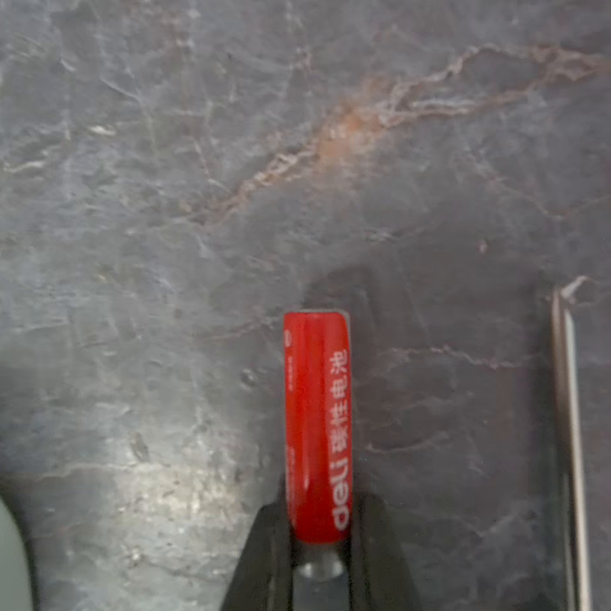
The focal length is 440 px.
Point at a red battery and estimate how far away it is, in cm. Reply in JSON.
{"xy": [317, 461], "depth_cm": 8.5}
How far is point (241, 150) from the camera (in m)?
0.096
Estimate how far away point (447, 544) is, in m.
0.098
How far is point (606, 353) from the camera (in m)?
0.092
